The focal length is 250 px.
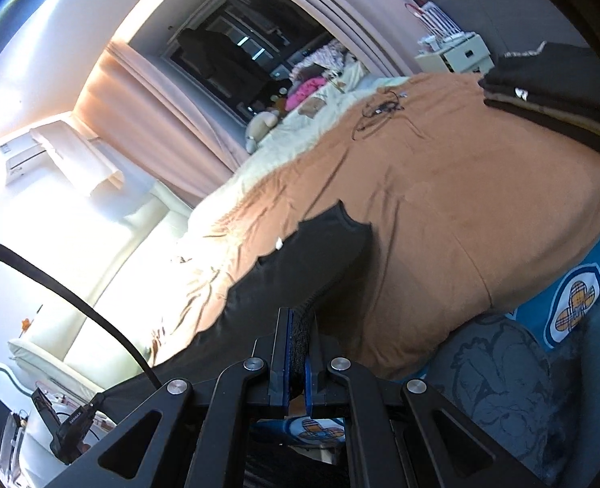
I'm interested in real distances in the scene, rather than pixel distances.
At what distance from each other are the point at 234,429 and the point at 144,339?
1444mm

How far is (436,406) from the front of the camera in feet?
0.181

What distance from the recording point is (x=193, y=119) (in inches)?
65.64

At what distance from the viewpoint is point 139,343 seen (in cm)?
110.3

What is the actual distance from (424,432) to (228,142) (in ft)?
6.961

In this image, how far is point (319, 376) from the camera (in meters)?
0.076

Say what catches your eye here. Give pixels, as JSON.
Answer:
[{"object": "rust-brown cover", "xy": [460, 206]}]

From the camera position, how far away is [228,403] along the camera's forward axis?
60 mm

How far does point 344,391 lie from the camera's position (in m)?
0.070

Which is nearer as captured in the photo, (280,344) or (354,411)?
(354,411)

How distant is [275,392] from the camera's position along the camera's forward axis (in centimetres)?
7.0

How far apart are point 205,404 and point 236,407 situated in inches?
0.52

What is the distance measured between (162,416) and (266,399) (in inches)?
1.28

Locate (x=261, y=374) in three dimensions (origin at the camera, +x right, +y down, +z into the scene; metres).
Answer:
(-0.013, 0.044, 0.076)

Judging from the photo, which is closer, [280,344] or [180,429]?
[180,429]

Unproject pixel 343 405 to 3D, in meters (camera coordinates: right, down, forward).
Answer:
(0.014, 0.049, 0.065)

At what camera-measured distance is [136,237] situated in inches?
61.11
